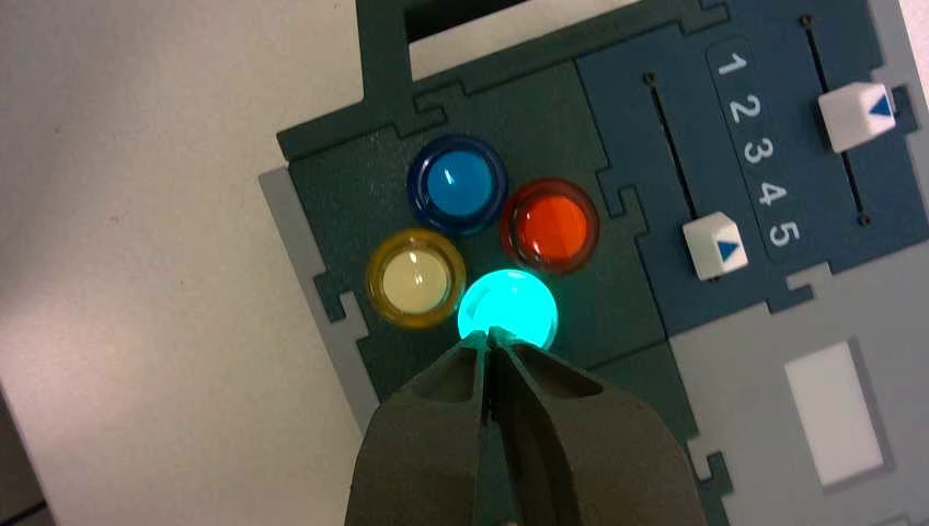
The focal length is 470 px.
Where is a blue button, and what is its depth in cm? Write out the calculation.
Pixel: (459, 185)
Edge pixels: (427, 184), (492, 184)
Size in the image = 492 - 427 = 65 px
Physical size ≈ 2.0 cm
Depth = focal length * physical size / size in the image = 470 * 2.0 / 65 = 14.5 cm
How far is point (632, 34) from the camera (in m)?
0.151
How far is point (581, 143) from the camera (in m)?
0.153
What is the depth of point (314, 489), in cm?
24.9
